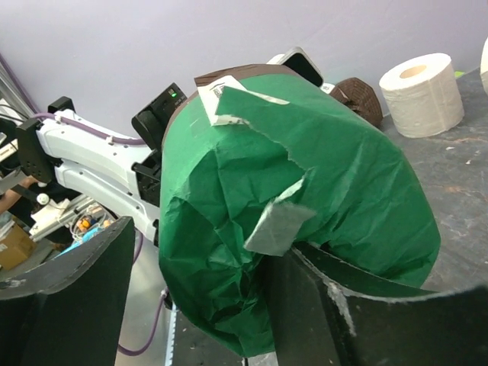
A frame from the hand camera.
Operator: Find the depth of the roll at x=418, y=85. No need to be exact.
Robot: 20 in
Operator: Roughly how long would you say the roll at x=418, y=85 is? No need to be exact.
Robot: 5 in
